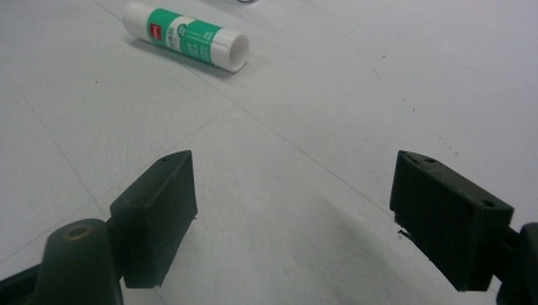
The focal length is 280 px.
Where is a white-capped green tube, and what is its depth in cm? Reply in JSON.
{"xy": [212, 43], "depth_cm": 17.5}
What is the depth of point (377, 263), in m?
0.116
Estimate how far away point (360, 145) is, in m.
0.153
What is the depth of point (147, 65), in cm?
19.8
